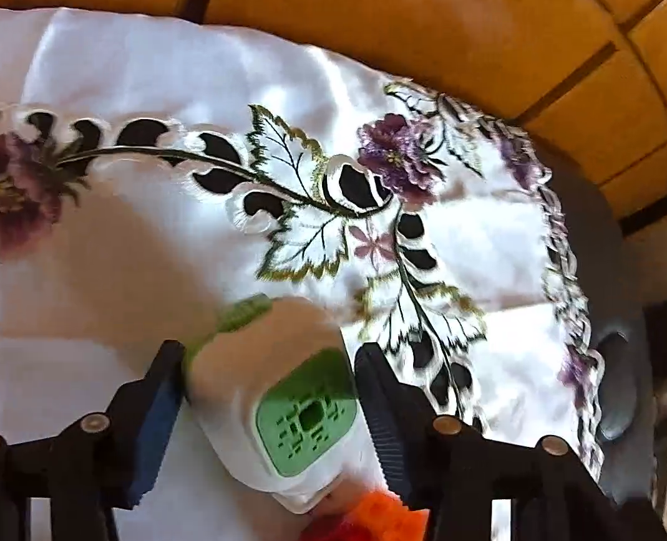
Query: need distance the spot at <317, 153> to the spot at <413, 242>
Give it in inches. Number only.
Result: 2.8
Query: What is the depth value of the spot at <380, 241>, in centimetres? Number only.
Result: 19.8
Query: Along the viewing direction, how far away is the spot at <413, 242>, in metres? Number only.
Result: 0.210
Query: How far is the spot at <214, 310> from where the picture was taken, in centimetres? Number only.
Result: 14.5
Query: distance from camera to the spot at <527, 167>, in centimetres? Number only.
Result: 31.6
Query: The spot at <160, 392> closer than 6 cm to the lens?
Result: No.
